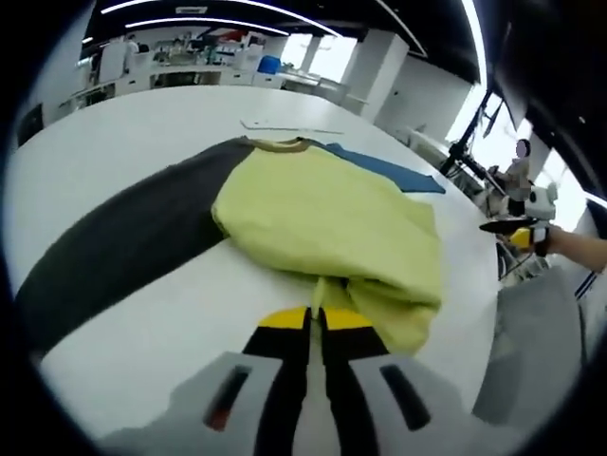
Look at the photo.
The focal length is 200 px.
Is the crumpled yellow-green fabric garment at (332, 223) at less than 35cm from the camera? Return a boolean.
True
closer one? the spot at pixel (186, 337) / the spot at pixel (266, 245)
spot at pixel (186, 337)
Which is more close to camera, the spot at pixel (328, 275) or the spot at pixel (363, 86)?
spot at pixel (328, 275)
